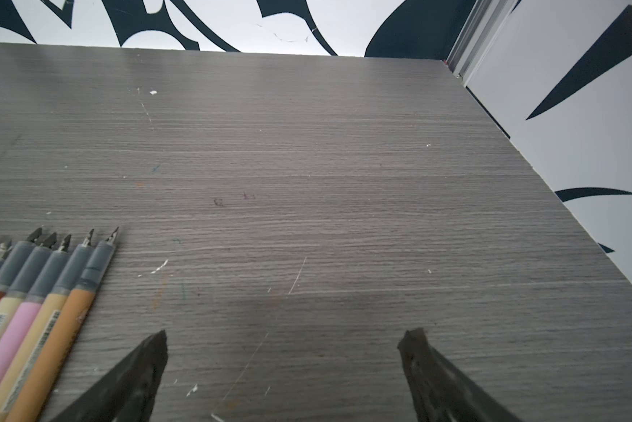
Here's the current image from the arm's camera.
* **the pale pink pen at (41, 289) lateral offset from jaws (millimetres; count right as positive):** -145
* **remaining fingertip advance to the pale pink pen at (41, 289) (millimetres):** 49
